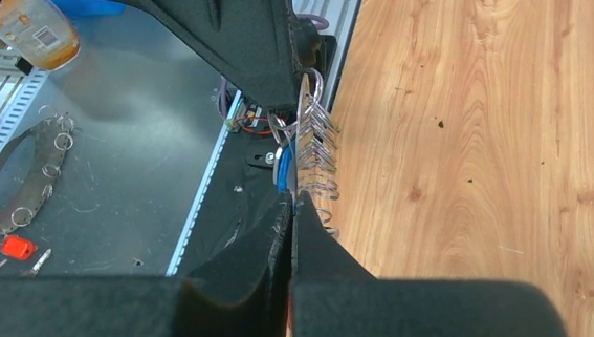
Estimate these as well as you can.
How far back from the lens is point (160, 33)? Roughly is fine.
The depth is 69 centimetres.
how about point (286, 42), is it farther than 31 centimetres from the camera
no
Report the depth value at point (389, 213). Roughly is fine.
Point (389, 213) sits about 47 centimetres away.
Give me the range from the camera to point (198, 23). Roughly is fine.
About 15 centimetres from the camera.
